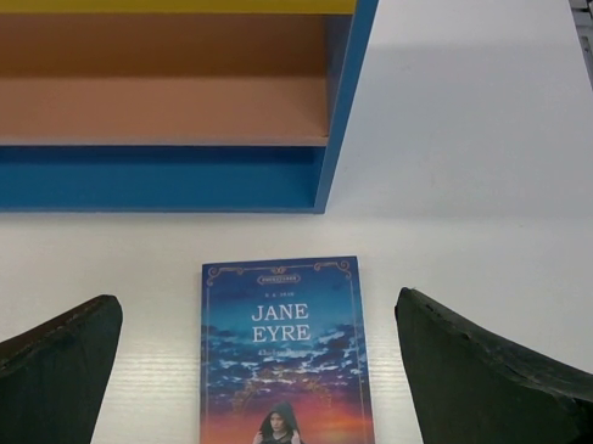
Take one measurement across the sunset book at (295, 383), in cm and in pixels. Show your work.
Actual span ≈ 14.1 cm
Edges: (201, 388), (368, 380)
Apparent span = √((368 − 201)² + (388 − 380)²) = 167 px
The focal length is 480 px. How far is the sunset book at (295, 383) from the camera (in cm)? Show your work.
Depth = focal length × actual span ÷ apparent span = 480 × 14.1 ÷ 167 = 40.5 cm
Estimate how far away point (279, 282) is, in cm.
43.8
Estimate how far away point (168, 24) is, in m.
0.395
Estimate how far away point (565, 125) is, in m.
0.533
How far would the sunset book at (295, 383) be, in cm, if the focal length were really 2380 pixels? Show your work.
Depth = focal length × actual span ÷ apparent span = 2380 × 14.1 ÷ 167 = 200.9 cm
